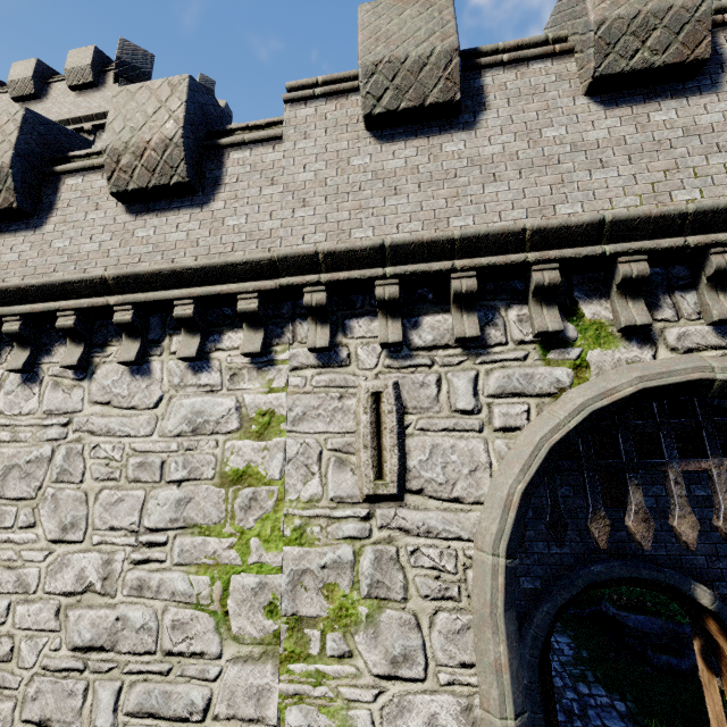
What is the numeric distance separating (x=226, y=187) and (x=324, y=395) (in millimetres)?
3564

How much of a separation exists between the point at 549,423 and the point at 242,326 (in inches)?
173

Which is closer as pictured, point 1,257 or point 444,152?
point 444,152

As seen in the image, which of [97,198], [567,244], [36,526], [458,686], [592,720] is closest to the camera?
[458,686]

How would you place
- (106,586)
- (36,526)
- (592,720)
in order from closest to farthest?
(106,586) < (36,526) < (592,720)

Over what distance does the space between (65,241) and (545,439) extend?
25.1 feet

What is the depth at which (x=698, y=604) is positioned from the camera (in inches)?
243

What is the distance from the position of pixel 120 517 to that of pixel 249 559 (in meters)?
2.00

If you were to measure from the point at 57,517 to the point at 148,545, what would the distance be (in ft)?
5.09

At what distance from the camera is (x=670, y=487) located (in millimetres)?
4641

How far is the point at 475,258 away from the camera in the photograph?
4.77m

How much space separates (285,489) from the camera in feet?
15.7

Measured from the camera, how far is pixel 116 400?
18.2ft

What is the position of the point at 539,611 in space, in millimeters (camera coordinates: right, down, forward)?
(2867, 4054, 5938)

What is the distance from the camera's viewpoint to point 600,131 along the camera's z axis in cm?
477

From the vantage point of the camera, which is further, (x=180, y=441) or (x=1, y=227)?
(x=1, y=227)

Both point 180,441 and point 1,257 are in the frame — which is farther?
point 1,257

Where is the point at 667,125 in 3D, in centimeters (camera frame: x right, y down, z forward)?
(388, -304, 464)

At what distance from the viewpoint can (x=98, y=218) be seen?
5.86m

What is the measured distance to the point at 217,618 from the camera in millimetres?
4551

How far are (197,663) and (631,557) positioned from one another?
22.1 ft

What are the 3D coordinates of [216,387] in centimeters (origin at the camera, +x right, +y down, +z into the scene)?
(-216, 36, 534)

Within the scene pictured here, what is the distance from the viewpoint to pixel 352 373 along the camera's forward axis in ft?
16.5
